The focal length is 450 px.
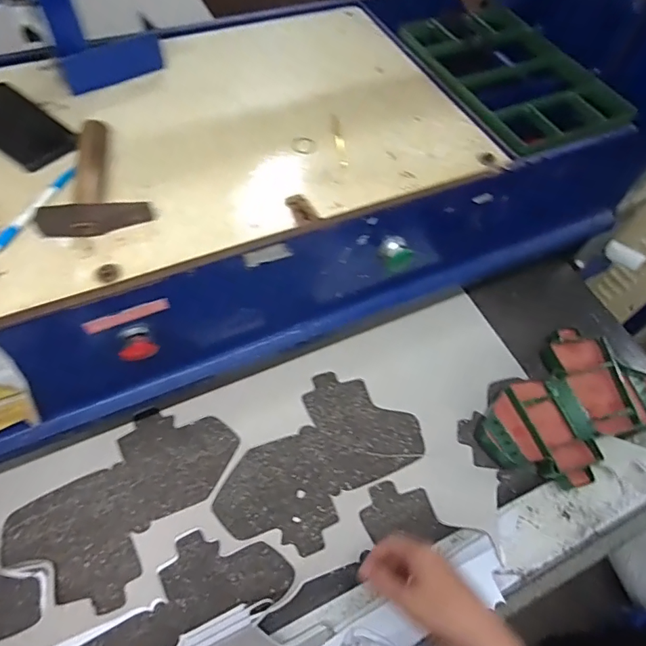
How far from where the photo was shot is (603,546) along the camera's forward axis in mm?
641

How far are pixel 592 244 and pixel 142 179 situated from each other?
0.868m

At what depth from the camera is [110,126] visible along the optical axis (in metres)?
0.550

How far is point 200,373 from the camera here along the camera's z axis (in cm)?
60.4

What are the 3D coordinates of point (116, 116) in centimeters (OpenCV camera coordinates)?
(-25.8, -25.8, 56.2)

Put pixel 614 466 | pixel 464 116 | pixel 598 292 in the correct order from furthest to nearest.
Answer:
1. pixel 598 292
2. pixel 614 466
3. pixel 464 116

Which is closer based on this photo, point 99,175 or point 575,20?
point 99,175

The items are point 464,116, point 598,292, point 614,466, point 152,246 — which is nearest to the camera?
point 152,246

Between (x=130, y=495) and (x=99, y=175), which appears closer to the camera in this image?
(x=99, y=175)

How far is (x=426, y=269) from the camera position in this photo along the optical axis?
2.167ft

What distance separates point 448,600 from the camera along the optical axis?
16.07 inches

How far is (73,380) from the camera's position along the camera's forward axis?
1.746 feet

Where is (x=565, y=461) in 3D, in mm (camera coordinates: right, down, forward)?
(354, 202, 671)

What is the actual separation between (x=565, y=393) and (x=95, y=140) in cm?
75.6

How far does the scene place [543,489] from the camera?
2.308 feet

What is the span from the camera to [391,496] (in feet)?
2.138

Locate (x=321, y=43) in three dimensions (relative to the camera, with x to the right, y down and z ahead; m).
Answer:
(-0.002, -0.440, 0.717)

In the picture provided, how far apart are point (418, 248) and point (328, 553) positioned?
0.426 m

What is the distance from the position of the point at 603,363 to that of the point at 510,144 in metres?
0.411

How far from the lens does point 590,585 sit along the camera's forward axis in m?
1.384

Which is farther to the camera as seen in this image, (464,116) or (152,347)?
(464,116)

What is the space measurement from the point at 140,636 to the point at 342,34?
90.1cm

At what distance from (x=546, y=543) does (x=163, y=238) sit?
2.200 ft
